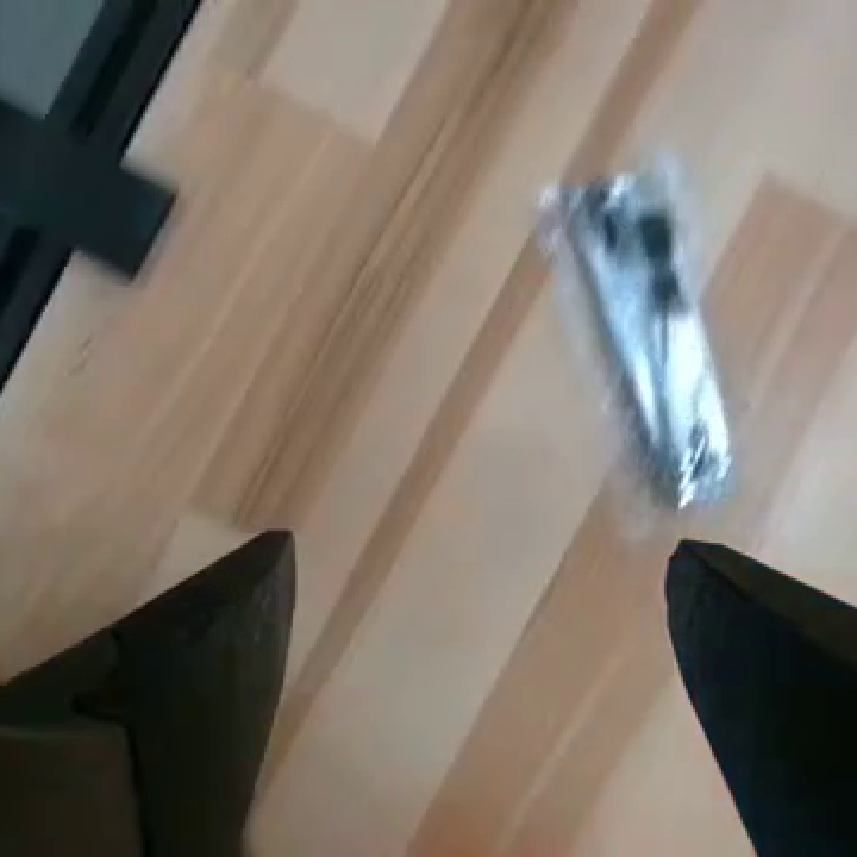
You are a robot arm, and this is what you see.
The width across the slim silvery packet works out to 3 cm.
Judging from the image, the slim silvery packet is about 8 cm long.
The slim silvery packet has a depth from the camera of 19 cm.
